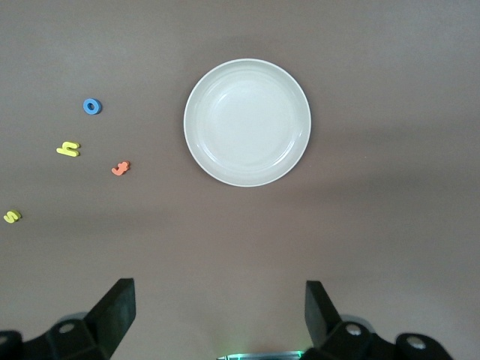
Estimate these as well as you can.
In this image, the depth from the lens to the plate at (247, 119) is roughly 46.8 cm.
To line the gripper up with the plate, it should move 2.3 cm to the right and 12.3 cm up.
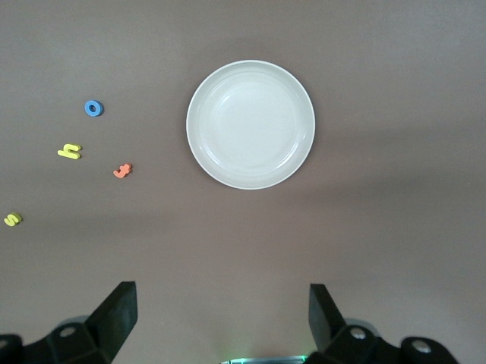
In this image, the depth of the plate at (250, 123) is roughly 46.9 cm.
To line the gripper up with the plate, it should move 2.3 cm to the right and 11.9 cm up.
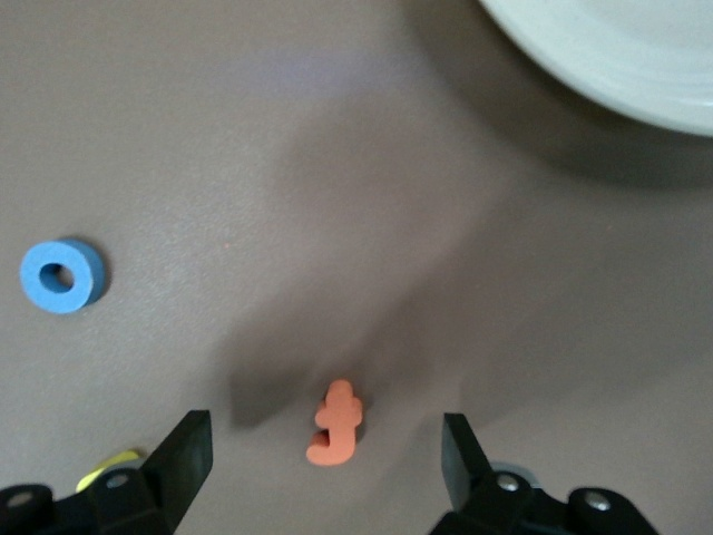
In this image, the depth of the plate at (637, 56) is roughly 12.8 cm.
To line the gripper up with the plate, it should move 9.4 cm to the right and 12.7 cm up.
